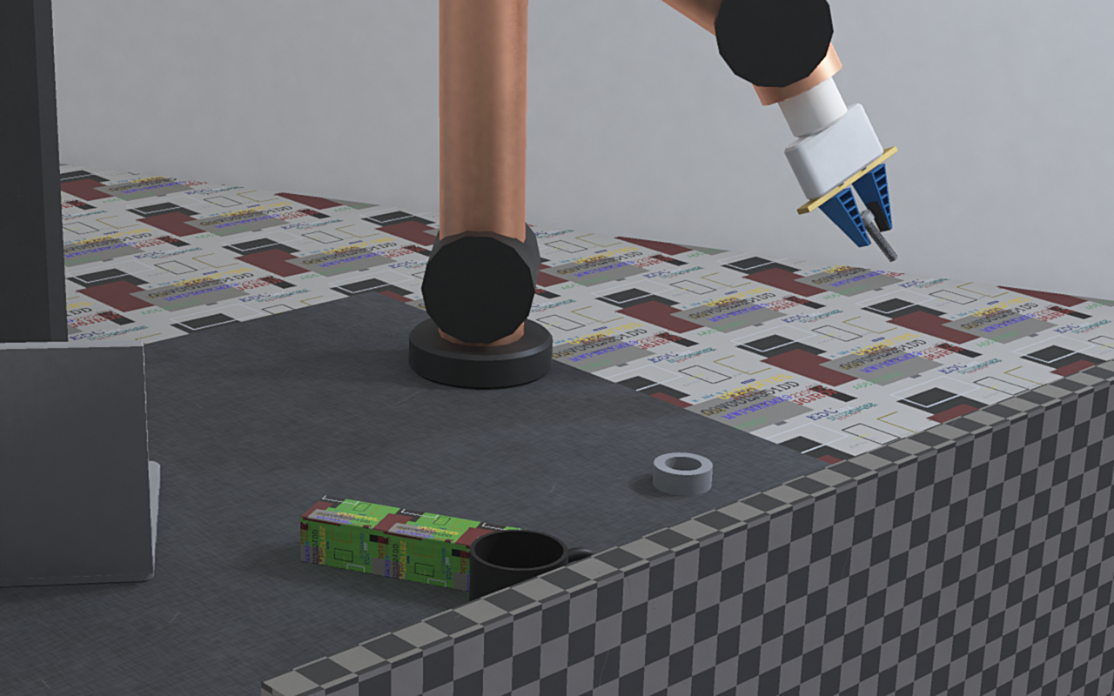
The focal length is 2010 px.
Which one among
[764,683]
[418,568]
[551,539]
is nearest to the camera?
[764,683]

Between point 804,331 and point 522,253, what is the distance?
2.206 meters

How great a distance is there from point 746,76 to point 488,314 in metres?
0.330

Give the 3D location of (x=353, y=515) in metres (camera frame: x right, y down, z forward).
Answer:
(-0.156, 0.129, 1.542)

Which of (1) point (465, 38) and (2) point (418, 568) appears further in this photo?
(1) point (465, 38)

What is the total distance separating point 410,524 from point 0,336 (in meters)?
2.443

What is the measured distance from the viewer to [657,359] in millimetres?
3856

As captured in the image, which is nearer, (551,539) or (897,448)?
(897,448)

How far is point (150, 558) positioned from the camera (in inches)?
58.93

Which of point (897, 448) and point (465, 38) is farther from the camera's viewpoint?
point (465, 38)

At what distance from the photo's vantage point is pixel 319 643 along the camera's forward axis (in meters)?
1.424

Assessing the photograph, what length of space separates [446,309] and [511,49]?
0.831ft

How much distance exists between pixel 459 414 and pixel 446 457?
106 millimetres

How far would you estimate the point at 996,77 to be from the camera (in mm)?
4265

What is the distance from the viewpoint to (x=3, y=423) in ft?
4.668

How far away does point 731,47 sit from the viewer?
184.0 cm

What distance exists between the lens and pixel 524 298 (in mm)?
1905

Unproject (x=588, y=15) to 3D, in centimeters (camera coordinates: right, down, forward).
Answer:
(7.2, -75.2, 454.1)

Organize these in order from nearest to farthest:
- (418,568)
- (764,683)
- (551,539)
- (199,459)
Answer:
(764,683)
(551,539)
(418,568)
(199,459)

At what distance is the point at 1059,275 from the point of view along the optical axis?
14.247 ft

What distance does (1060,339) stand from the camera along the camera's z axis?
4052 mm

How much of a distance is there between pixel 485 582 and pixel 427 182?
11.410ft

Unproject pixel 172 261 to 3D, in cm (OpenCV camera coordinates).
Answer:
(-83.5, -18.8, 436.8)
